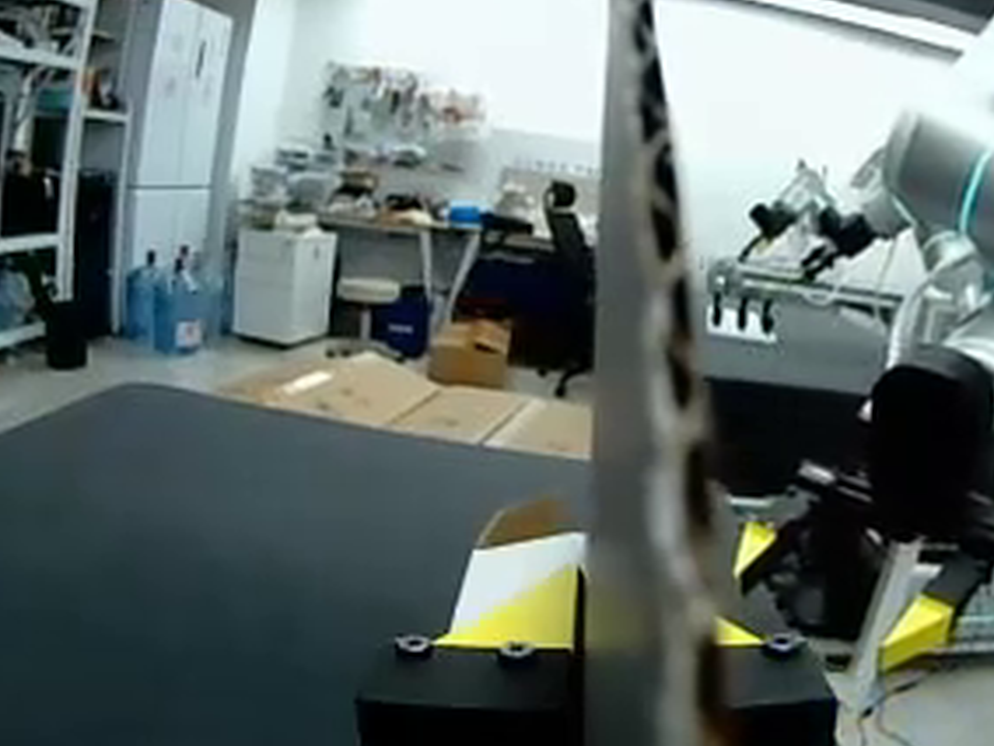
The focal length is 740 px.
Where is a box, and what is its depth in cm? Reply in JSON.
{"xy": [463, 415], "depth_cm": 154.6}
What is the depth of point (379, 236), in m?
4.52
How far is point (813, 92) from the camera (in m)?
4.80
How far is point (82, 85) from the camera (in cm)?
296.9
